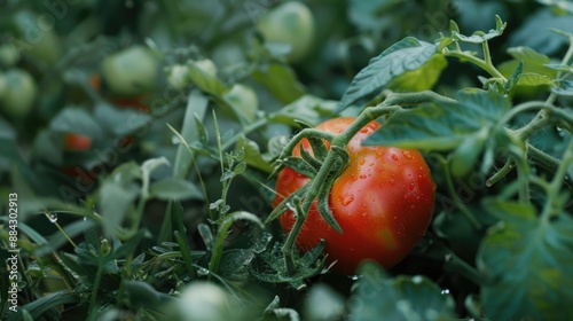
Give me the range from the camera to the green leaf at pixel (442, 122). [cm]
The camera is 45.4 centimeters from the green leaf at pixel (442, 122).
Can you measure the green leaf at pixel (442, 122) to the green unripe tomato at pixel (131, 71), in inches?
~18.1 inches
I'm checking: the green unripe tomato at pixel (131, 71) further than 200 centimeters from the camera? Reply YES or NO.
NO
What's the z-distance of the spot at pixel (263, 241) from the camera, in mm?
I'd estimate 576 millimeters.
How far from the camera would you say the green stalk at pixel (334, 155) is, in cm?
53.2 centimeters or so.
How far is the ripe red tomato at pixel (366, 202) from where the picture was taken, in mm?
Approximately 553 millimeters.
